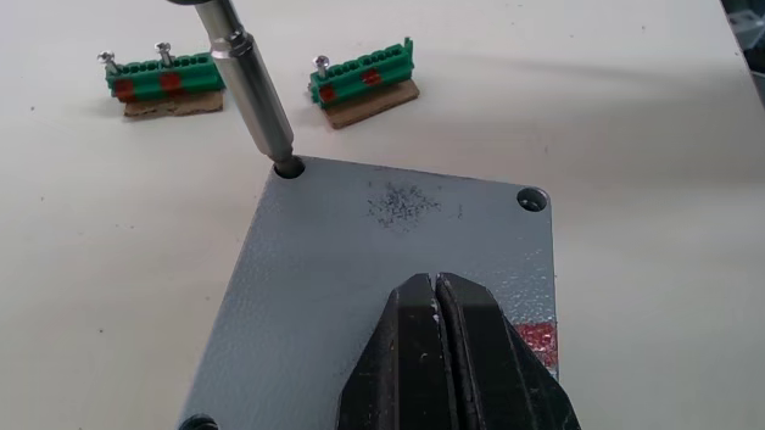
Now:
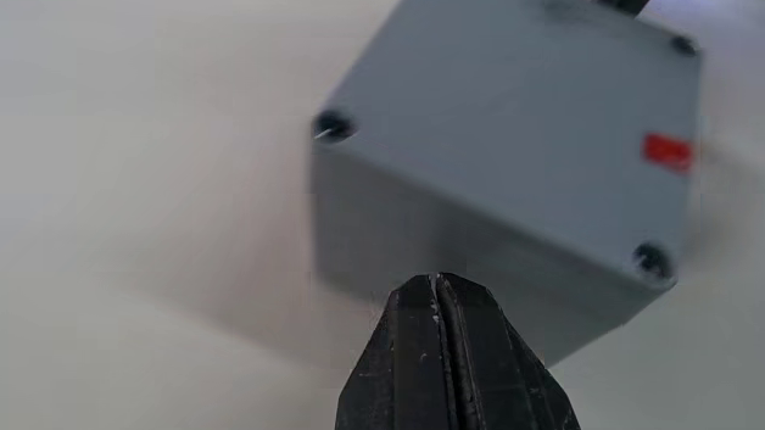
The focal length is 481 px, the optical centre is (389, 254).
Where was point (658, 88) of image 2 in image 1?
[507, 252]
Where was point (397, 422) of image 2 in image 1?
on the gripper
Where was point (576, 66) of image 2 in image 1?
[426, 256]
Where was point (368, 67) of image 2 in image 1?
[225, 337]
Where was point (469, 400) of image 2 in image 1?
on the gripper
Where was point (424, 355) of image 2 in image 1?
on the gripper
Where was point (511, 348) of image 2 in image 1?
on the gripper
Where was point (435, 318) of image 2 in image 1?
on the gripper
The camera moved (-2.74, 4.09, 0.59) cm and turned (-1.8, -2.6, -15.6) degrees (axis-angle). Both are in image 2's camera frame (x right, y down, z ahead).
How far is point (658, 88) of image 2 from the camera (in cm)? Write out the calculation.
In image 1: (507, 252)
Lens distortion: small
With the camera's turn undone = (507, 252) rotated by (1.8, 2.6, 15.6) degrees = (528, 272)
Parallax in y = 272 - 88 = 184 px
Pixels from centre = 272 - 254 = 18 px
Depth = (focal length * move down - pixels from centre * move ahead) / parallax = (481 * 4.09 - 18 * 0.59) / 184 = (1967.29 - 10.62) / 184 = 1956.67 / 184 = 10.6 cm
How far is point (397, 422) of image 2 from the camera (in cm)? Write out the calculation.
In image 1: it moves with the camera, so can't triangulate
Estimated depth ~ 5.8 cm
